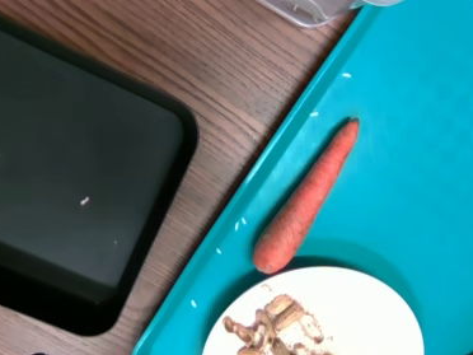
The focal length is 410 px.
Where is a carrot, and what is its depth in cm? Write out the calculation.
Location: (277, 246)
Opposite edges: (260, 271), (359, 123)
Apparent size = sqrt((359 - 260)^2 + (271 - 123)^2) = 178 px
Real size ≈ 12.9 cm
Distance from the camera = focal length * real size / apparent size = 410 * 12.9 / 178 = 29.7 cm
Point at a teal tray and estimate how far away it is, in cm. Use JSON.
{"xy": [462, 214], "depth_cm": 32.9}
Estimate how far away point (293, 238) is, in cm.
30.5
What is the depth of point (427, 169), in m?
0.318
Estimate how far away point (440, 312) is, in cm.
35.4
